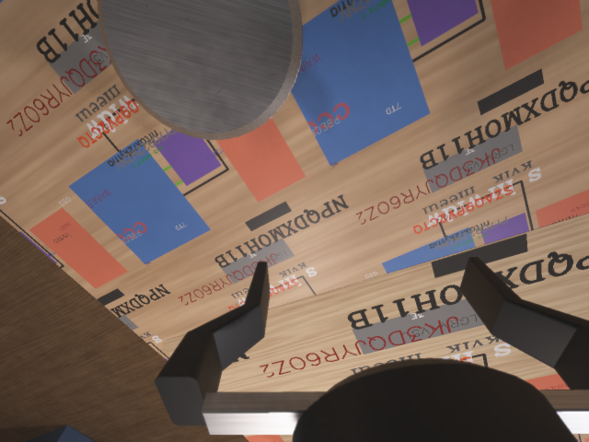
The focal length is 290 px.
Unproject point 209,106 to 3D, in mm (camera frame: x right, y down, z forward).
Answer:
(-38, -52, 131)

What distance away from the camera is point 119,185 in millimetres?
188

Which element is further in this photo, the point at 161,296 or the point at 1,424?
the point at 1,424

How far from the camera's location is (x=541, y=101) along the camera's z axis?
0.518 feet

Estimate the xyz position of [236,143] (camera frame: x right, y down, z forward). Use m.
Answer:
(-0.034, -0.046, 0.173)

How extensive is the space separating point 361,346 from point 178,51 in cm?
24.8

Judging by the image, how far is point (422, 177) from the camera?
0.590 feet

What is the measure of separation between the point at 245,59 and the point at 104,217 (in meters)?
0.15

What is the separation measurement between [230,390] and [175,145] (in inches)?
9.53

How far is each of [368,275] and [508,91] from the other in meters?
0.14

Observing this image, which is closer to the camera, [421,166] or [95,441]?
[421,166]

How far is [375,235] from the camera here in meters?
0.20

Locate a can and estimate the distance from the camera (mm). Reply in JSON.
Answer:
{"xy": [205, 60], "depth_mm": 122}

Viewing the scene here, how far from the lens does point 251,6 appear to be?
113 millimetres

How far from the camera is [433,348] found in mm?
251

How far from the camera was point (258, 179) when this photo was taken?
18.3 centimetres

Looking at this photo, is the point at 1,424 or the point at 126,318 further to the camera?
the point at 1,424

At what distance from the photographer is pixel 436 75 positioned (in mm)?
154
